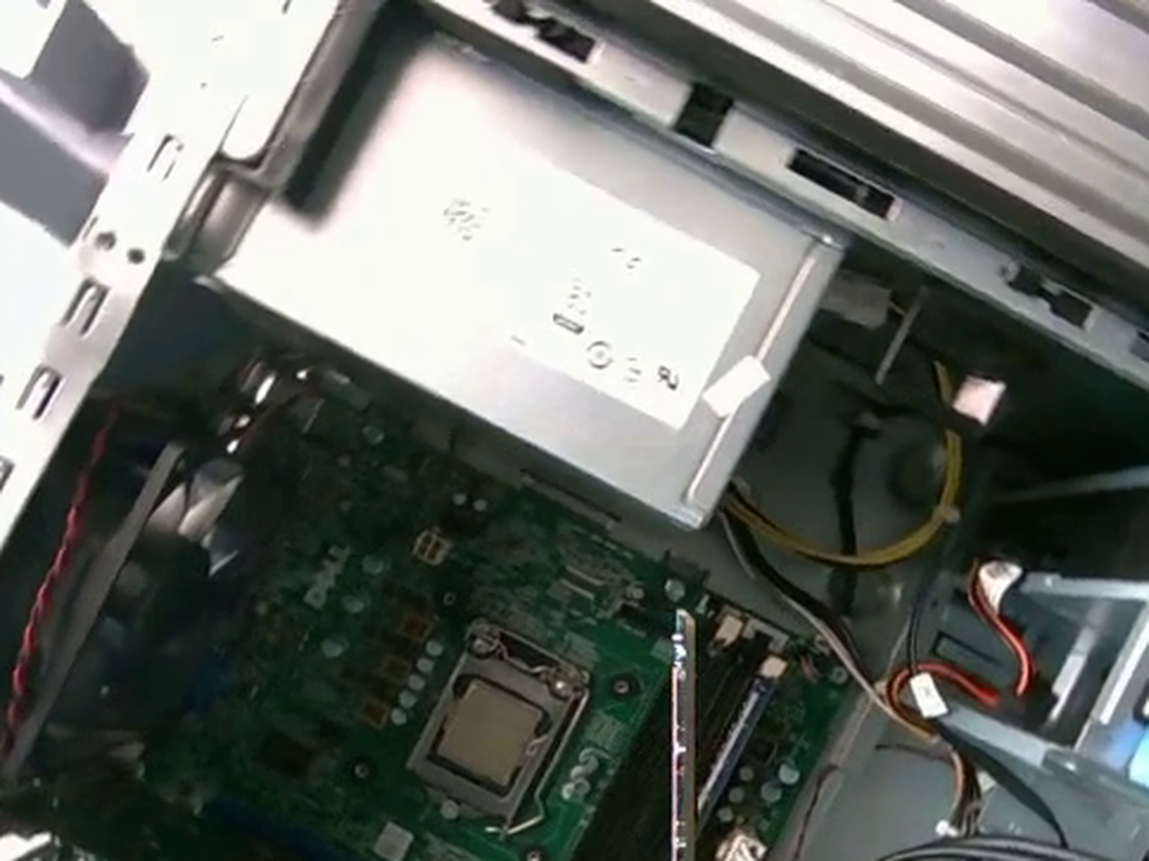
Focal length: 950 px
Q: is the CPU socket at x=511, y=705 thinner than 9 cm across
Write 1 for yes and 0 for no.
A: 1
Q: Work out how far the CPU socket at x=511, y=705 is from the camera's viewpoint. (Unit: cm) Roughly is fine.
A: 36
